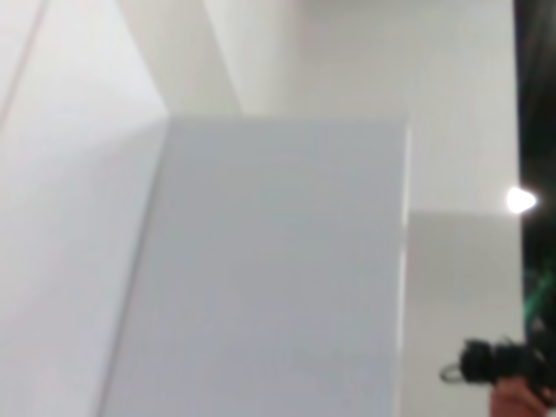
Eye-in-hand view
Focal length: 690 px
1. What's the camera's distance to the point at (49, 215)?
0.776 meters
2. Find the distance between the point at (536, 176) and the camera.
4.754 meters
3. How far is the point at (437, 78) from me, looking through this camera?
2.264 meters
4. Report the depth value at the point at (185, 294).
0.967 meters
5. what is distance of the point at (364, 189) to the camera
1.022 meters
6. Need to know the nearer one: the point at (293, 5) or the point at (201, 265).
the point at (201, 265)
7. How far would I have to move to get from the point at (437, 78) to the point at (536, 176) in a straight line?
2.781 meters
